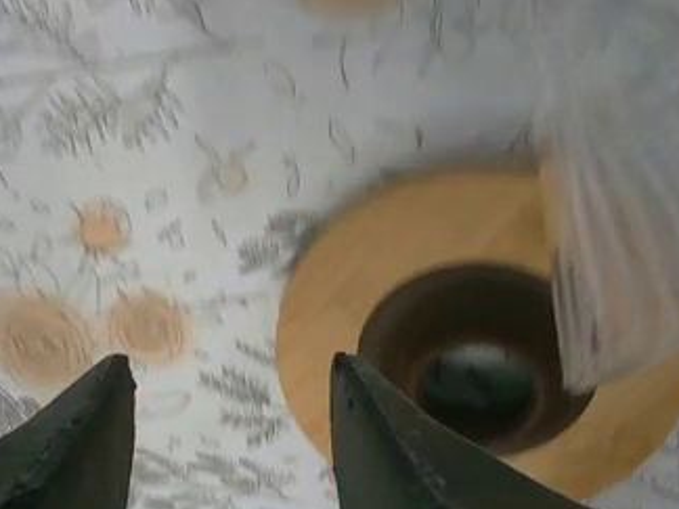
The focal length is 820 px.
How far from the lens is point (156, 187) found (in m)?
0.249

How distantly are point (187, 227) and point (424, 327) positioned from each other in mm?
78

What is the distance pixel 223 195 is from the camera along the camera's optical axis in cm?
24.8

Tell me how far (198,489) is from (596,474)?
5.44 inches

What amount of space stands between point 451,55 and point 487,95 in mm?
14

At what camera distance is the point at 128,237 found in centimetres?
25.7

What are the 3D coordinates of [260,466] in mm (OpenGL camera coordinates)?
(-28, -76, -292)

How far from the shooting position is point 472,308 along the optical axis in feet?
0.777

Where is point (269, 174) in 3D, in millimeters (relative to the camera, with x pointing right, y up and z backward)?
(-21, 23, -243)

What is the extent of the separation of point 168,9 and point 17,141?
0.066m

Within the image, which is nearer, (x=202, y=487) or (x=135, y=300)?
(x=135, y=300)

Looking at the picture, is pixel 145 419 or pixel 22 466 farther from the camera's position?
pixel 145 419

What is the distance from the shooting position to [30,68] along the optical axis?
0.236 meters

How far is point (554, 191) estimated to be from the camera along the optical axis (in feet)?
0.768

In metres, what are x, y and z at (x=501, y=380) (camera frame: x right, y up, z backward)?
(0.049, -0.039, -0.261)

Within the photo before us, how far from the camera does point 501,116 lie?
9.02 inches

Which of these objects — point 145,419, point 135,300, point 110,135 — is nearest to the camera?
point 110,135

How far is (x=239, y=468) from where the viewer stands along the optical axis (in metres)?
0.294

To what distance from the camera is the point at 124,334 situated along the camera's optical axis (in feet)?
0.898

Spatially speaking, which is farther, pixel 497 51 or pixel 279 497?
pixel 279 497

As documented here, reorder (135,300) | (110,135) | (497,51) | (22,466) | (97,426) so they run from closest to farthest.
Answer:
1. (22,466)
2. (97,426)
3. (497,51)
4. (110,135)
5. (135,300)

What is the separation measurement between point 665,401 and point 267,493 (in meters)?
0.137

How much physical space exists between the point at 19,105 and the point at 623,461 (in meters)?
0.214
